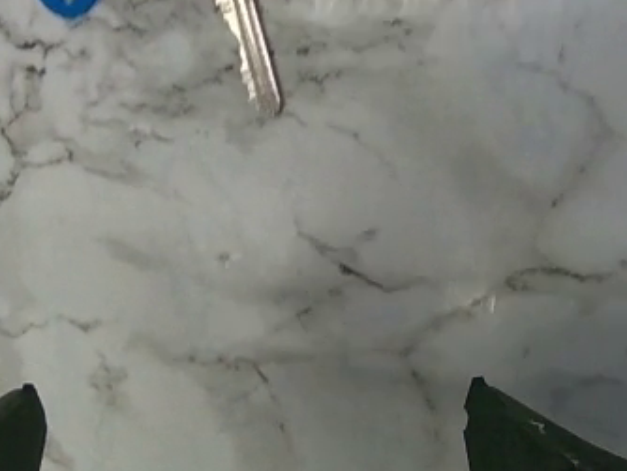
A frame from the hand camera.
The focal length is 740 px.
<question>If I'm looking through this camera, how far away is the spot at (626,256), in cm? Round it.</question>
<answer>14</answer>
<question>How long would a straight line from the spot at (522,8) to the spot at (235,250) be, in cm? Round it.</question>
<answer>8</answer>
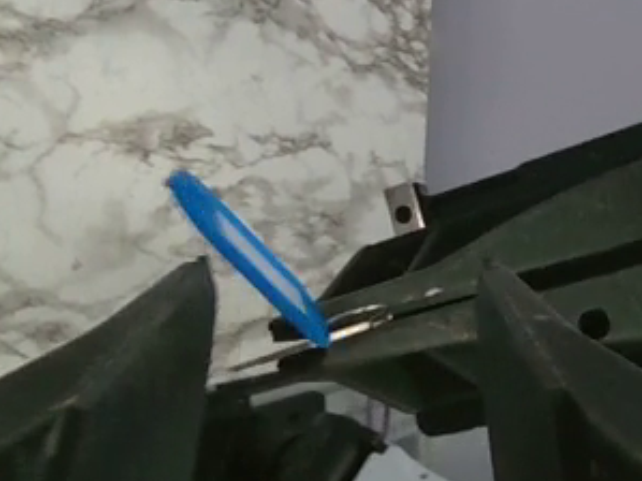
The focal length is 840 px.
<question>If I'm looking through this camera, how far away is the spot at (507,149), in cm? Round it.</question>
<answer>89</answer>
<question>How long would a straight line from the spot at (638,230) to the spot at (507,149) be, in cm? Round it.</question>
<answer>69</answer>
